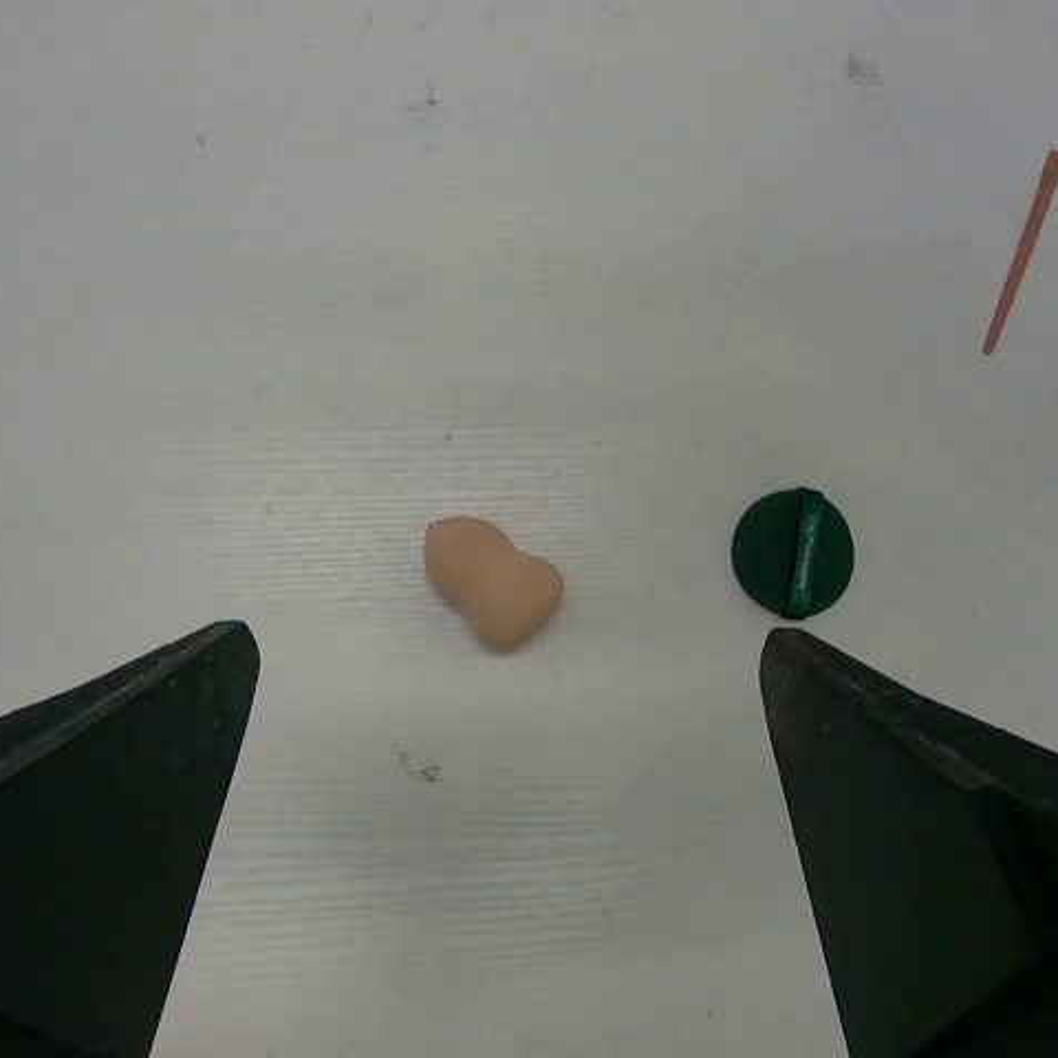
would the dark-green disc be more than 0.9 inches across yes
camera to the dark-green disc distance pls
Report lengths in inches. 13.6 inches
